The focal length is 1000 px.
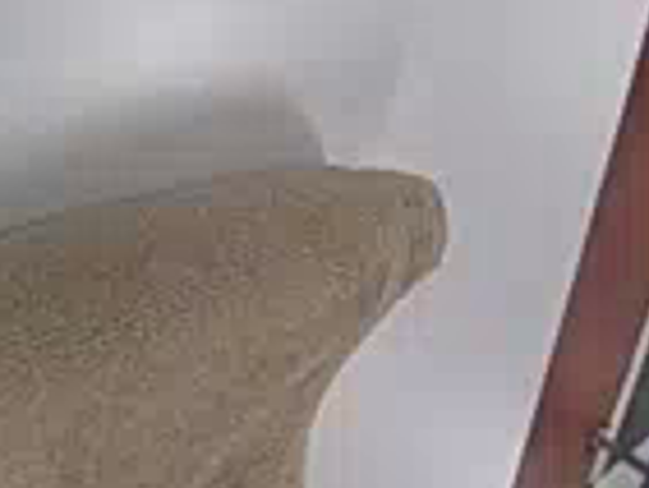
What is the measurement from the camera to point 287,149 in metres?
0.366

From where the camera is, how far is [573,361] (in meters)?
3.111

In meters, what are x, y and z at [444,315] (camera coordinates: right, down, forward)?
(0.058, 0.035, 0.490)

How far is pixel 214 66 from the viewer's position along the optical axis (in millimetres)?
324

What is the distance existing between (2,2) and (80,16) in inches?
0.97

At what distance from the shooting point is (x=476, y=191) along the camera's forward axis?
1.509ft

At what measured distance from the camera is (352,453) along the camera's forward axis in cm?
48.9

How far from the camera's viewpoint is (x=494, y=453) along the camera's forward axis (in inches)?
24.24

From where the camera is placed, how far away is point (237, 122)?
0.342m

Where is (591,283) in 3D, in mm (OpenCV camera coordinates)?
(774, 113, 2918)

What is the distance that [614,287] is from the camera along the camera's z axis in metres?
3.081

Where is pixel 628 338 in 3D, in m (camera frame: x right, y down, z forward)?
(1.033, 0.321, 3.418)

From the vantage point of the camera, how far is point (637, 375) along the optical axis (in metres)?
3.694
